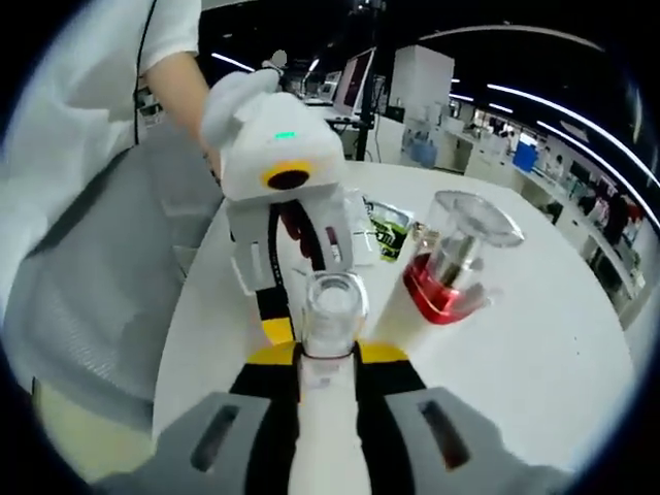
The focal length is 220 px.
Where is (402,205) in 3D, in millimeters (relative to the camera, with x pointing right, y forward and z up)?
(155, 427, 84)

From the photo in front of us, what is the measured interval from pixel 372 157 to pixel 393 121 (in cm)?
43.7

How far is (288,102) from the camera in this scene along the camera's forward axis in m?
0.096

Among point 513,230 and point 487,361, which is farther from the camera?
point 487,361

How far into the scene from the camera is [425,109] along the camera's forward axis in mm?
3201

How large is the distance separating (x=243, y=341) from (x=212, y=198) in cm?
30.6

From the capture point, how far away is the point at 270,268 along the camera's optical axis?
148 millimetres

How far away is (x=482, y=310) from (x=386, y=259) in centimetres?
15.7

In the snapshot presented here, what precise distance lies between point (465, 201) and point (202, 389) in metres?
0.234

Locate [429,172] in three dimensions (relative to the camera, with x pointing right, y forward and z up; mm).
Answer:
(342, 644, 247)

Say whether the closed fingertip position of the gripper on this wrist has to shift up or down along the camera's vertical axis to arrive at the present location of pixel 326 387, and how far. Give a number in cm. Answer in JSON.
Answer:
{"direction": "down", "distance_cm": 6.7}

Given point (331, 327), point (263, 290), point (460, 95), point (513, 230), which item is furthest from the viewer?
point (460, 95)

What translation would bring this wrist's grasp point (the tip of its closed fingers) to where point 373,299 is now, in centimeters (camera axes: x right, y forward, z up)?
(4.1, 11.0, -0.6)

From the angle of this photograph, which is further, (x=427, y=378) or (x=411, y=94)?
(x=411, y=94)

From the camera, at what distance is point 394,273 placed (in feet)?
0.893

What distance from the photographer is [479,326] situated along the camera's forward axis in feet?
0.684

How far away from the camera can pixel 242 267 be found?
0.146 meters

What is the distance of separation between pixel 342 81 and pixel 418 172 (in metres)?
0.502

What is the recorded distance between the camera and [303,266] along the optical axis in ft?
0.888

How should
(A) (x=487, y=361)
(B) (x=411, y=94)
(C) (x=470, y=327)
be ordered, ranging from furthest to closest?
(B) (x=411, y=94) > (C) (x=470, y=327) > (A) (x=487, y=361)

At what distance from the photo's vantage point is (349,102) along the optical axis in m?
0.592

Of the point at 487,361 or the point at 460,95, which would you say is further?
the point at 460,95

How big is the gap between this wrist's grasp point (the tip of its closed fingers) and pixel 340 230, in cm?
7.4

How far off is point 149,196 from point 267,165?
0.283m

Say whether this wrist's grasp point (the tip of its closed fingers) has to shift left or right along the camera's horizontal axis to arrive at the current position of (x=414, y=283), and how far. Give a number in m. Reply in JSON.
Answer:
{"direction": "right", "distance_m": 0.029}

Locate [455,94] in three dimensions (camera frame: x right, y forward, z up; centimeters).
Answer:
(311.3, 362.9, 371.5)

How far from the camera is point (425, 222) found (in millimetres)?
382
